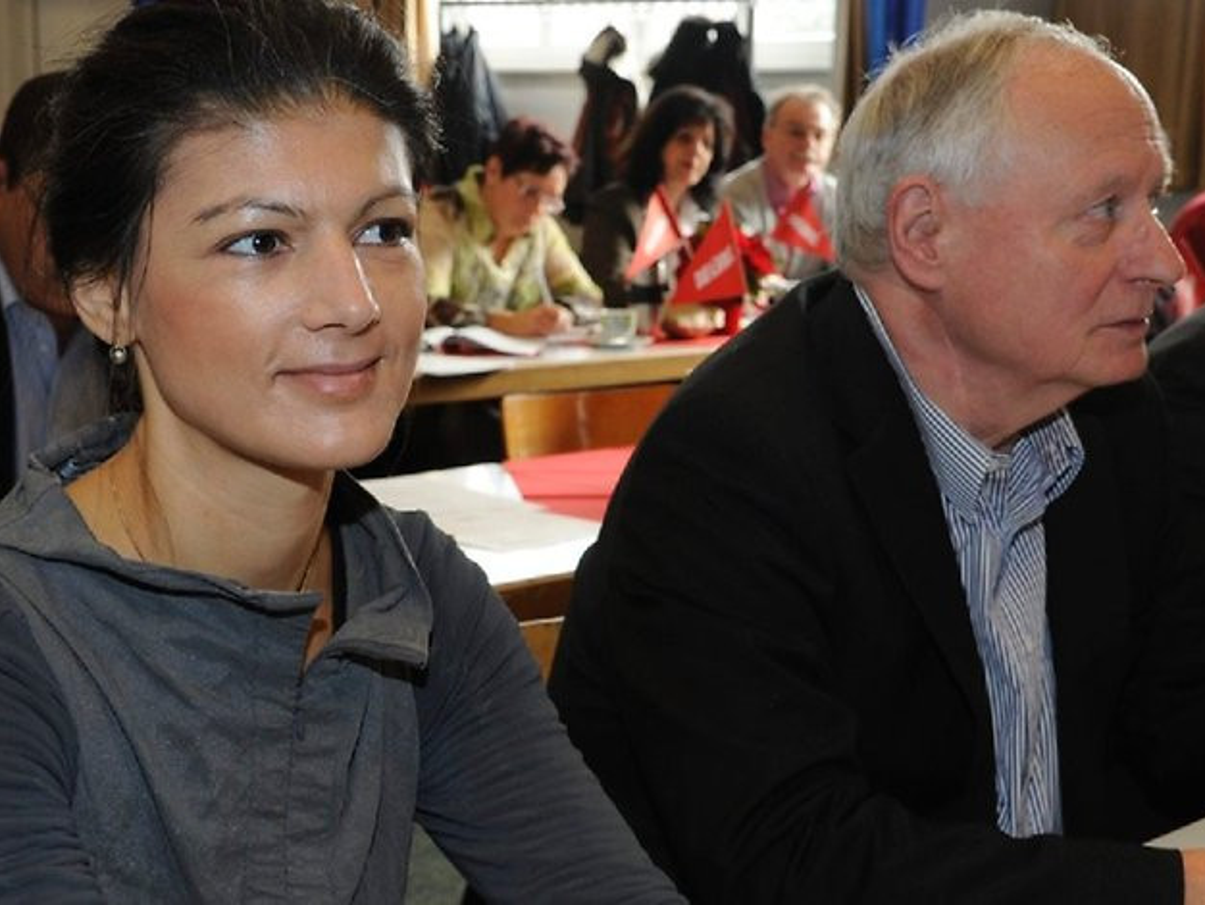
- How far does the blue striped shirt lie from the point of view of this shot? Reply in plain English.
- From the viewpoint of this photo, the blue striped shirt is 2.55 m away.
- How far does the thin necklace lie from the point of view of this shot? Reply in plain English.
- From the viewpoint of this photo, the thin necklace is 2.16 m away.
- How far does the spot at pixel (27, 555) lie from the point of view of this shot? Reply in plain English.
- From the viewpoint of this photo, the spot at pixel (27, 555) is 2.09 m away.
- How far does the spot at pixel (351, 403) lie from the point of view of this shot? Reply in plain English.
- From the viewpoint of this photo, the spot at pixel (351, 403) is 2.13 m away.
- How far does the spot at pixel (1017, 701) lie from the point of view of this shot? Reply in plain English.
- From the viewpoint of this photo, the spot at pixel (1017, 701) is 2.53 m away.
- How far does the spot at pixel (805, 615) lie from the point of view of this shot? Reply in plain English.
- From the viewpoint of this photo, the spot at pixel (805, 615) is 2.41 m away.
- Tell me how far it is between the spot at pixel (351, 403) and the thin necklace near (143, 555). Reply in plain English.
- The real-world distance between the spot at pixel (351, 403) and the thin necklace near (143, 555) is approximately 0.19 m.
